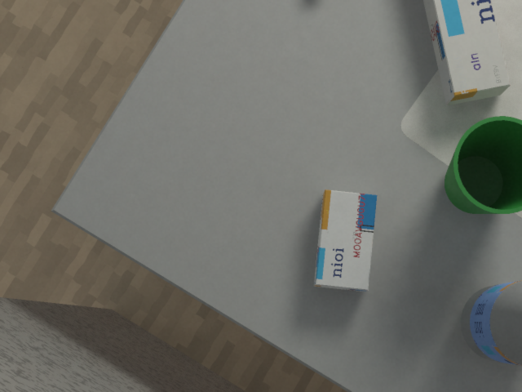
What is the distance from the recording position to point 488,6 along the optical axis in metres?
0.877

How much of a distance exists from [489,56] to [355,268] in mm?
195

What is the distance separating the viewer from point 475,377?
0.883m

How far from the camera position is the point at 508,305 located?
2.437ft

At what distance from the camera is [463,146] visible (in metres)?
0.835

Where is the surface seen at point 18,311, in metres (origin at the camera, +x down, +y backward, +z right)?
(0.095, -0.928, -0.200)

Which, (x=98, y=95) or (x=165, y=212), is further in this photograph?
(x=98, y=95)

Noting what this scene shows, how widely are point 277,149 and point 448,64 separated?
15.0 cm

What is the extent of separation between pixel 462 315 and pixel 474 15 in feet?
0.768

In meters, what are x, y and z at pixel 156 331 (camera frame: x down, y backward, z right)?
(0.199, -1.648, -0.154)

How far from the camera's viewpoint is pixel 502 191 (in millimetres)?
892

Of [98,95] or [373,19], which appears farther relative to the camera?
[98,95]

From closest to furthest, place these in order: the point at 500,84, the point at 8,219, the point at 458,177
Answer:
the point at 458,177, the point at 500,84, the point at 8,219

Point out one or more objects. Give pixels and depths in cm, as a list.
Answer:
- box (345,240): 86.4 cm

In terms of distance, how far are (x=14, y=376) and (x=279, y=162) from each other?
34.5 centimetres

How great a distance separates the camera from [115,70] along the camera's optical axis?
5.553 ft

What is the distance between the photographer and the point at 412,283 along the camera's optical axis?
35.10 inches

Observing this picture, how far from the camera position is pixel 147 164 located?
0.903 meters
